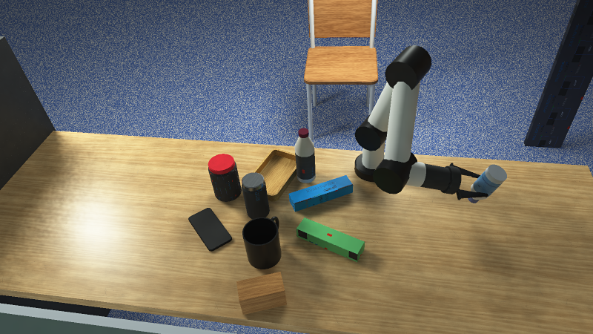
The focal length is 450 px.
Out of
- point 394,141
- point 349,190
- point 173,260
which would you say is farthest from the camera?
point 349,190

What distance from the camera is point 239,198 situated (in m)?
1.359

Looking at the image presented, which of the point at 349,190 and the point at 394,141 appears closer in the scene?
the point at 394,141

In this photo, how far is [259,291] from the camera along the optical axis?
1048 millimetres

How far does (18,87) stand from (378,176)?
1215 mm

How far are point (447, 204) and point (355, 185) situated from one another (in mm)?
274

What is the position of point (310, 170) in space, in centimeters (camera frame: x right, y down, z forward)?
(4.2, 1.0, 135.6)

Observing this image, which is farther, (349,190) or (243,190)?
(349,190)

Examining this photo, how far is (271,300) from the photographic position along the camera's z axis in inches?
41.85

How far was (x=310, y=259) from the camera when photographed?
1181mm

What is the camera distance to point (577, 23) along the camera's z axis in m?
2.224

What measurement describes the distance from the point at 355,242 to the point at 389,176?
0.200m

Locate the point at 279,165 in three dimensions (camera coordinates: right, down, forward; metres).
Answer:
(-0.056, -0.004, 1.450)

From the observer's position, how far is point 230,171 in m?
1.282

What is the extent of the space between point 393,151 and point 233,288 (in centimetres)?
53.0

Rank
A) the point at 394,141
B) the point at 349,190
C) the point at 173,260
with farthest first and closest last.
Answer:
the point at 349,190 → the point at 173,260 → the point at 394,141

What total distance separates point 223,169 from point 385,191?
1.492ft

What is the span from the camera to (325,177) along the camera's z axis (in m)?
1.401

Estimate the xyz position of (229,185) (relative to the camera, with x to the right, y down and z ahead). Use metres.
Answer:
(-0.195, 0.053, 1.302)

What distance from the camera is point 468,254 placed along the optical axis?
1.160 meters

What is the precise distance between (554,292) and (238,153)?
0.995 metres

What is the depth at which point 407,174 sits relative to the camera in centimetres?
111.3
